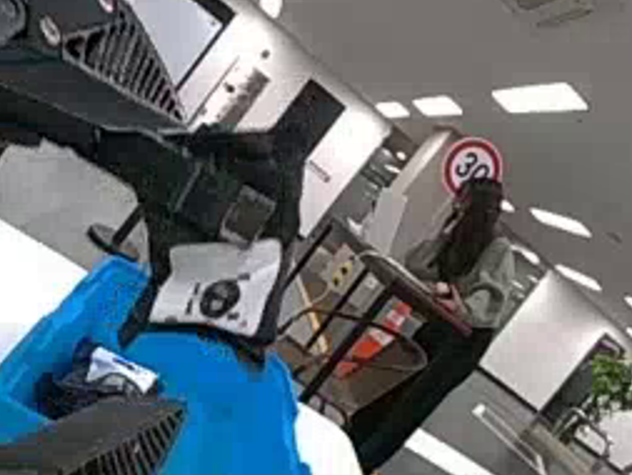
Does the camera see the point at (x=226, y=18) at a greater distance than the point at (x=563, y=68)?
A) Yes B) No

A) Yes

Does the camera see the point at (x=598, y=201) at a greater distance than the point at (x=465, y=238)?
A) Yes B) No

A) Yes

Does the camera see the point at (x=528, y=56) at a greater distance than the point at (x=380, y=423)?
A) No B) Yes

B) Yes

